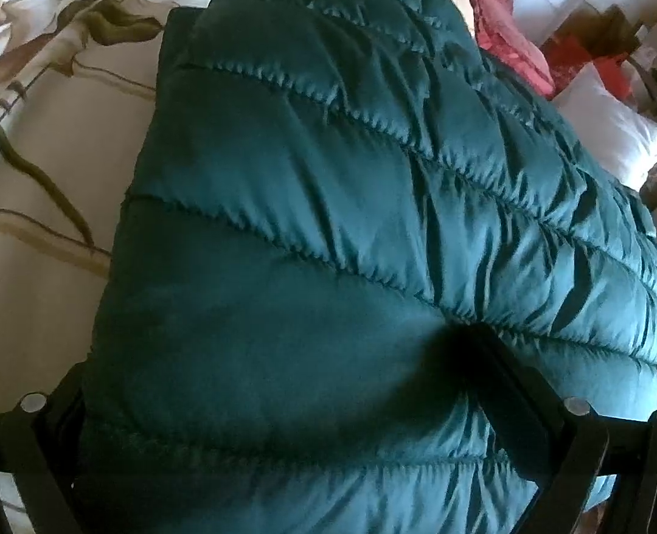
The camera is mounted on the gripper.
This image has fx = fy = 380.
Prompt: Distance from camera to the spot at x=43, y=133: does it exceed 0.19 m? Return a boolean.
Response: false

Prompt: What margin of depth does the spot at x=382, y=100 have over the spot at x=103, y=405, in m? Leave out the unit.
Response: 0.028

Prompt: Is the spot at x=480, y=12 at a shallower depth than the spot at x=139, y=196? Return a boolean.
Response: false

